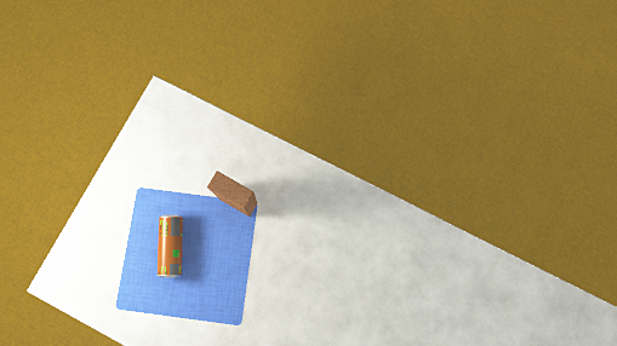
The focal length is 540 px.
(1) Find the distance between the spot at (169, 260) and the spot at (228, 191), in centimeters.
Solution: roughly 27.0 cm
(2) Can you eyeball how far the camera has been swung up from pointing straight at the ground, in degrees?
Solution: roughly 9°
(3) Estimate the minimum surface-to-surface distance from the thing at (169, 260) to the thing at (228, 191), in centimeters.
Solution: roughly 8.9 cm
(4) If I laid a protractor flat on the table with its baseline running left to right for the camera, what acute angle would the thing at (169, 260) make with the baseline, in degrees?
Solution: roughly 89°
